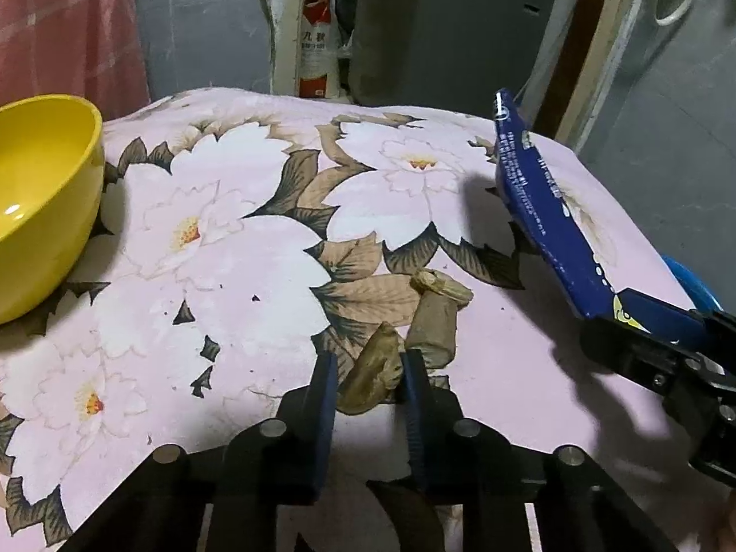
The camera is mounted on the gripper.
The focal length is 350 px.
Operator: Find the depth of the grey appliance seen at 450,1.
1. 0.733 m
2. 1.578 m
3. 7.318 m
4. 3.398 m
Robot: 1. 0.733 m
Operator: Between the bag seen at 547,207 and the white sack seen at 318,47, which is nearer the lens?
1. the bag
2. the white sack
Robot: 1. the bag
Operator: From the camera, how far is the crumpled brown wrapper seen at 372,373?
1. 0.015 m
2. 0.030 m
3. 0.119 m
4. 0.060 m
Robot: 3. 0.119 m
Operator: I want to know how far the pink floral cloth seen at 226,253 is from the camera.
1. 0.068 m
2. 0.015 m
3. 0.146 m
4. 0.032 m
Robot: 3. 0.146 m
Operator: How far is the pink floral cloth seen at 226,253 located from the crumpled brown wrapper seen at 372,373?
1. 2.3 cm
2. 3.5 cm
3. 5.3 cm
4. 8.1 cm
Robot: 4. 8.1 cm
